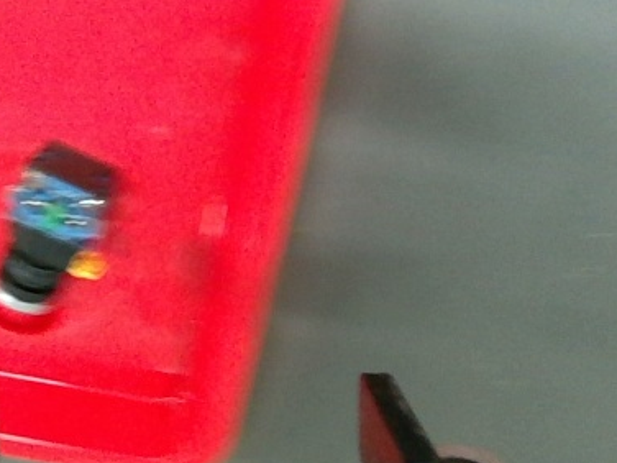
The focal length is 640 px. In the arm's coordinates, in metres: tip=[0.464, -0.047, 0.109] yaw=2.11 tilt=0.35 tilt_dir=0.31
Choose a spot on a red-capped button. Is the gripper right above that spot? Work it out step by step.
Red-capped button: pixel (54, 229)
Going straight down, the gripper lands at: (216, 212)
Error right in the picture ≈ -0.059 m
Error up in the picture ≈ 0.006 m, after correcting for the viewing angle (in raw pixels, the point is below the landing spot)
Picture right, in the arm's axes = (cos(yaw), sin(yaw)) = (cos(2.11), sin(2.11)) = (-0.513, 0.858)
Picture up, in the arm's axes = (-sin(yaw), cos(yaw)) = (-0.858, -0.513)
Move = error right * picture right + error up * picture up = -0.059 * (-0.513, 0.858) + 0.006 * (-0.858, -0.513) = (0.025, -0.054) m
Target = tip + move = (0.464, -0.047) + (0.025, -0.054) = (0.489, -0.101) m
Distance to move = sqrt(0.025^2 + (-0.054)^2) = 0.060 m
Lined up (within 0.02 m)? 0.060 >= 0.02, so no
